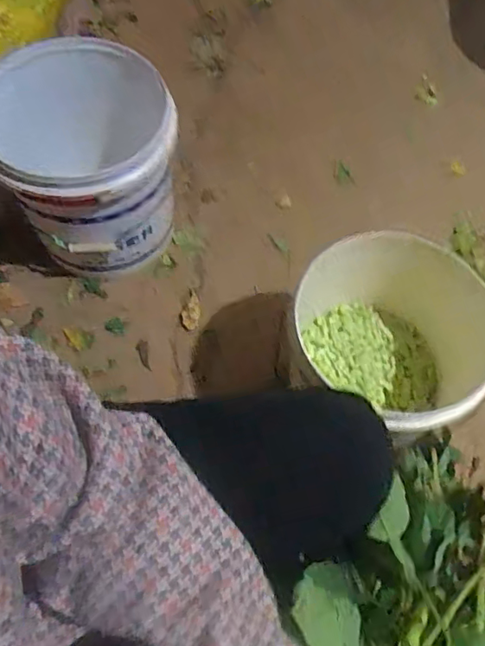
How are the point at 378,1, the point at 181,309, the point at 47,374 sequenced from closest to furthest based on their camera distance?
the point at 47,374
the point at 181,309
the point at 378,1

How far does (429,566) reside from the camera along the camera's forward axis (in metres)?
0.440

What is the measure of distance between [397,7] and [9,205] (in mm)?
868

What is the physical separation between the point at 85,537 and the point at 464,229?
836 mm

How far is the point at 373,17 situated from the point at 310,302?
725 mm

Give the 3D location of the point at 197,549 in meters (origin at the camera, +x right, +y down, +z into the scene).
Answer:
(-0.029, 0.145, 0.353)

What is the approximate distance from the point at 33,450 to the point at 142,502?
9.4cm

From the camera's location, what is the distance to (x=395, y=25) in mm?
1174

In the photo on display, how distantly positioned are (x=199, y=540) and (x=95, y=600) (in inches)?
2.94

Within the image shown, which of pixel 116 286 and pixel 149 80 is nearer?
pixel 149 80

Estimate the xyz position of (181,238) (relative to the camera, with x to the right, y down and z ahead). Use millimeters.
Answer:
(-102, -140, 952)

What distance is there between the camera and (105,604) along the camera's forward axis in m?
0.349

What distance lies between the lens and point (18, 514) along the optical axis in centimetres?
29.2

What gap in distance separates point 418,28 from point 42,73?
0.779 metres

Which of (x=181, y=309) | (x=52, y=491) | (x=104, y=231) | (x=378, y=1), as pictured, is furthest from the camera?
(x=378, y=1)

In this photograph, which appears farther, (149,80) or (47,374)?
(149,80)

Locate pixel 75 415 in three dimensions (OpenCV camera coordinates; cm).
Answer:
(-10.4, 5.8, 35.3)

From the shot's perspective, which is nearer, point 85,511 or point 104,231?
point 85,511

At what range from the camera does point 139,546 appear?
1.139 feet

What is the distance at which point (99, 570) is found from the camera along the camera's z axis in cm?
34.6

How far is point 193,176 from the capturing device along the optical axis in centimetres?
100.6

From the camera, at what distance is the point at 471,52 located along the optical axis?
1.258 metres

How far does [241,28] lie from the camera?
1179mm
